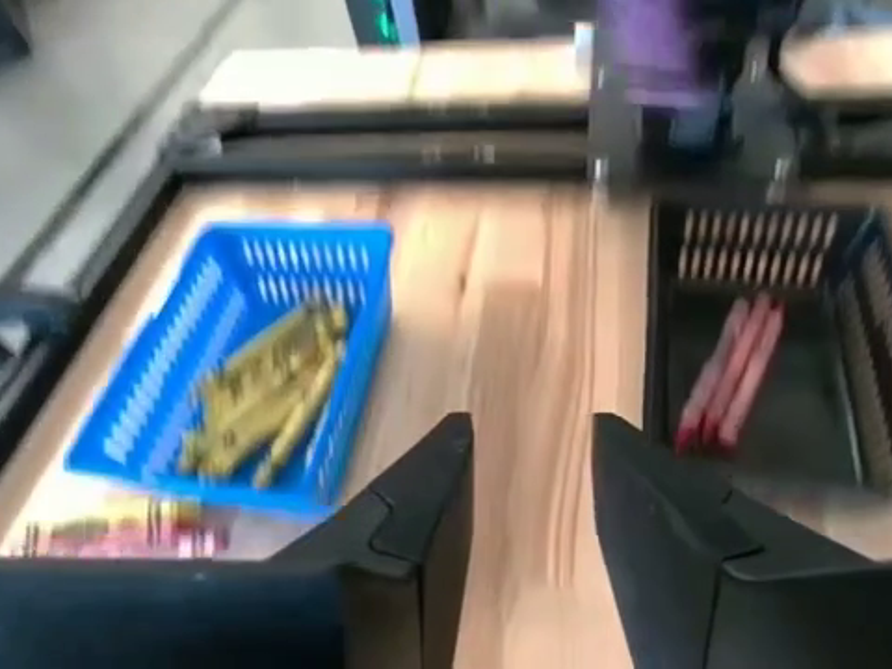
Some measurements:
1. On which side of the black basket at x=848, y=426 does the gripper appear in the picture, right or left?
[a] left
[b] right
[a] left
2. If the robot picked up the blue basket at x=259, y=268, would it need to carry it left or right to reach the black basket at x=848, y=426?
[a] right
[b] left
[a] right
3. Does the black basket at x=848, y=426 need to move down or up in the image so that it reaches the blue basket at x=259, y=268?
[a] up
[b] down
[a] up
